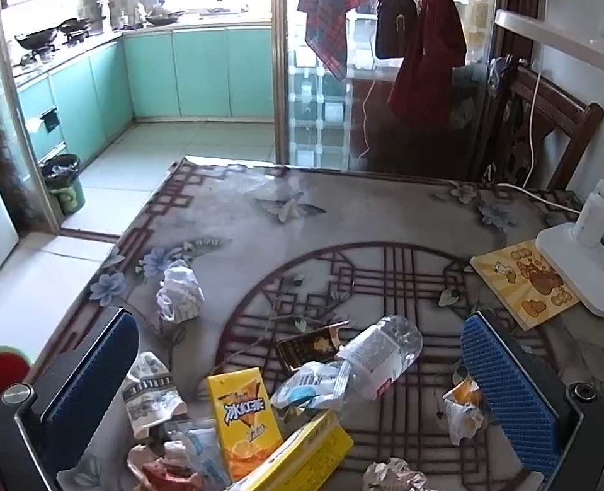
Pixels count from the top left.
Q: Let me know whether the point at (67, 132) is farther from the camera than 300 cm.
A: no
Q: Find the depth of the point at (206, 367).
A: roughly 44.2 cm
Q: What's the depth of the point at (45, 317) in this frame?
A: roughly 137.6 cm
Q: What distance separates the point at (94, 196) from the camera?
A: roughly 206.1 cm
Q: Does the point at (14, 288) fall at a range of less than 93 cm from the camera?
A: no
